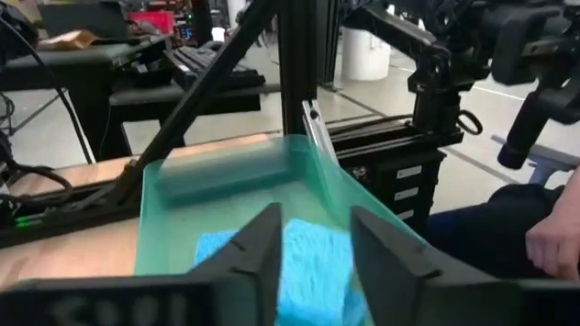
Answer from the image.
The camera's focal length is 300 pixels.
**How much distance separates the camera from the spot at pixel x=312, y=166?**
379 millimeters

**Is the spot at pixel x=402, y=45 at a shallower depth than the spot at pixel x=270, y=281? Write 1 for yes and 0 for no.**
0

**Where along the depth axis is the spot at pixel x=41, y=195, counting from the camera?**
369 millimeters

